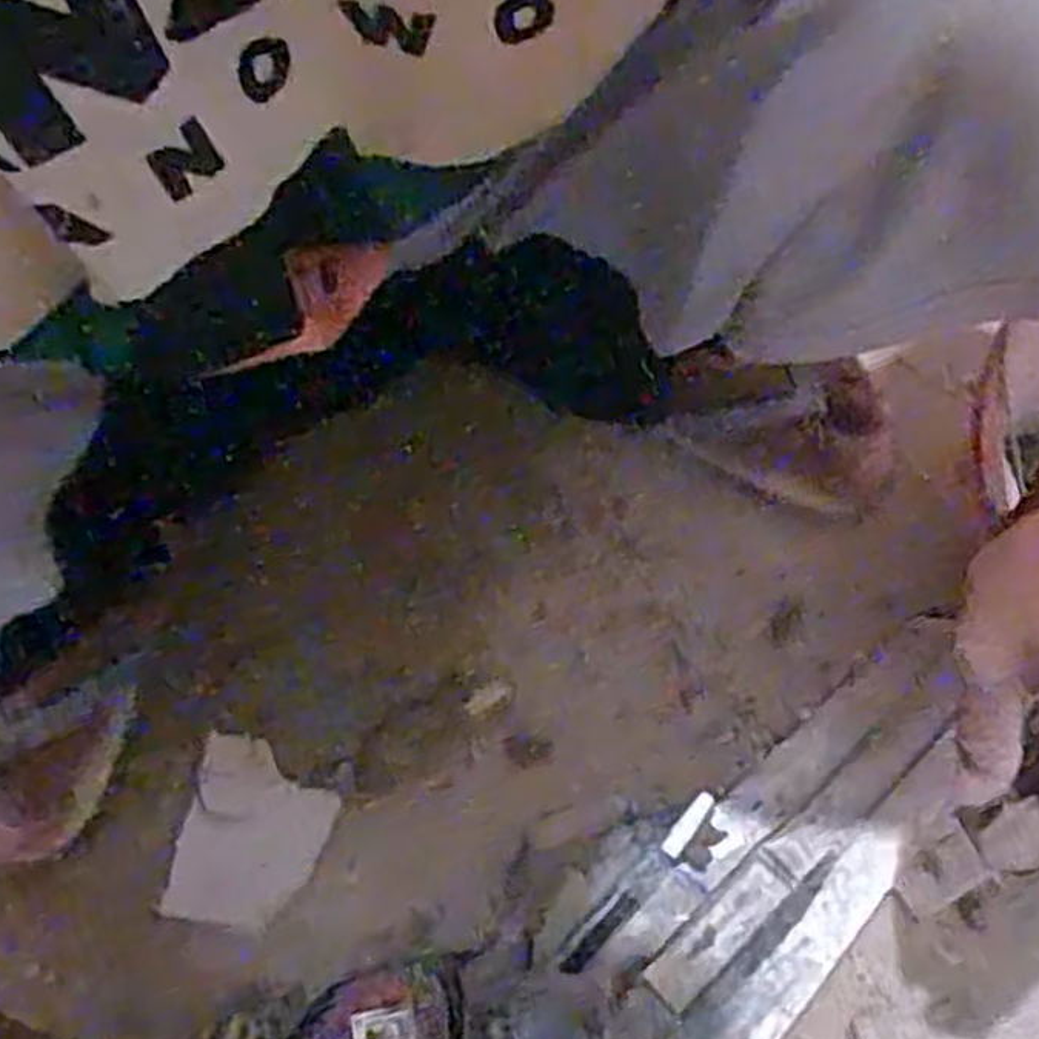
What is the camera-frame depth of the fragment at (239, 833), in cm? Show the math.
Opposite edges: (265, 742), (211, 926)
Real size across the view ≈ 10.1 cm
Size in the image = √((265 - 211)² + (926 - 742)²) = 192 px
Focal length ≈ 1150 px
Distance = focal length × real size / size in the image = 1150 × 10.1 / 192 = 60.5 cm
